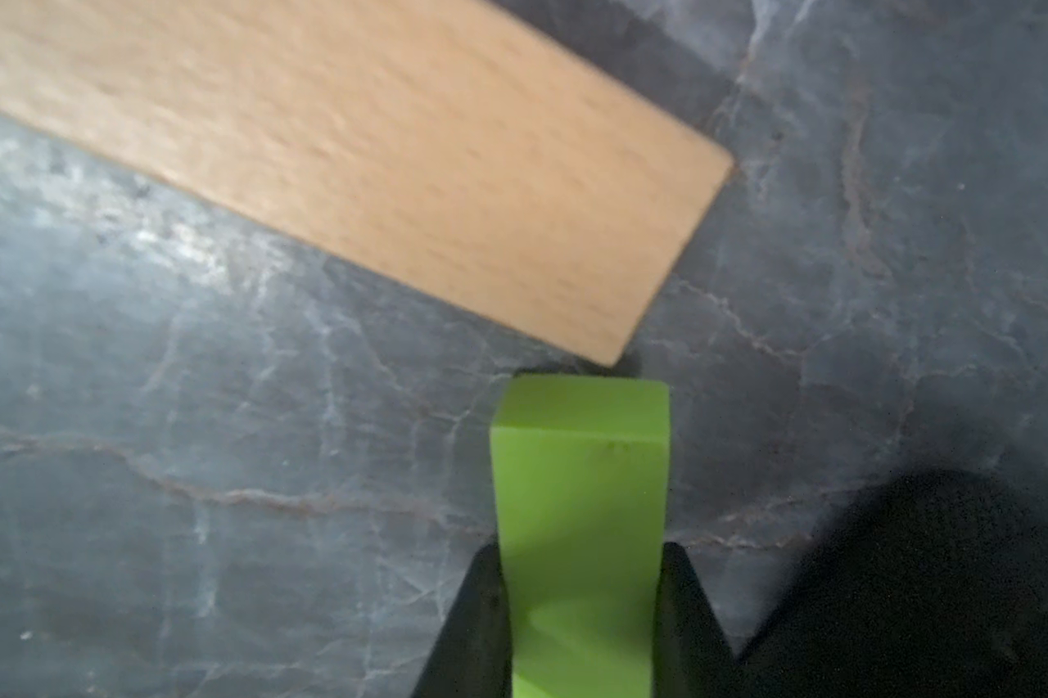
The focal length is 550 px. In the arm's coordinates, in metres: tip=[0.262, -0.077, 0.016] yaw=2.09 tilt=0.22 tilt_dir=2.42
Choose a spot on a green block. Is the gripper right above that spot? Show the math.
Green block: at (578, 434)
Where the gripper would land: (588, 591)
Error right in the image ≈ -0.002 m
Error up in the image ≈ 0.036 m
Image right, in the arm's axes = (cos(yaw), sin(yaw)) = (cos(2.09), sin(2.09)) = (-0.496, 0.868)
Image up, in the arm's axes = (-sin(yaw), cos(yaw)) = (-0.868, -0.496)
Move = error right × image right + error up × image up = -0.002 × (-0.496, 0.868) + 0.036 × (-0.868, -0.496) = (-0.030, -0.020) m
Goal = tip + move = (0.262, -0.077) + (-0.030, -0.020) = (0.232, -0.097) m
Distance to move = √((-0.030)² + (-0.020)²) = 0.036 m
Lined up (within 0.02 m)? 0.036 ≥ 0.02, so no
